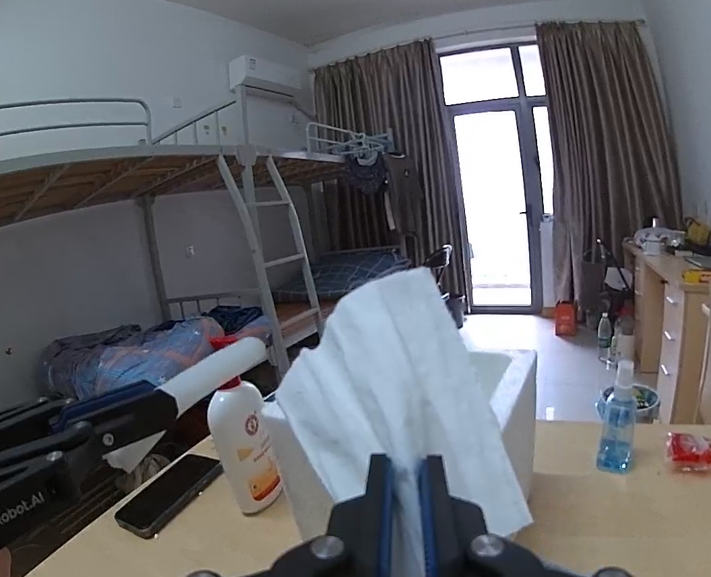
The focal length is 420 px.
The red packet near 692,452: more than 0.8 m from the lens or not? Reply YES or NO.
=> NO
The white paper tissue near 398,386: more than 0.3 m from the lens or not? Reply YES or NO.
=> NO
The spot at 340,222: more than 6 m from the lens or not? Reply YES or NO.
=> NO
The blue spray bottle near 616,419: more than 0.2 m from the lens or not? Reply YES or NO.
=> YES
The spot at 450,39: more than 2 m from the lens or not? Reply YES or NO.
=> YES
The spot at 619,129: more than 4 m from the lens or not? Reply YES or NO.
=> NO
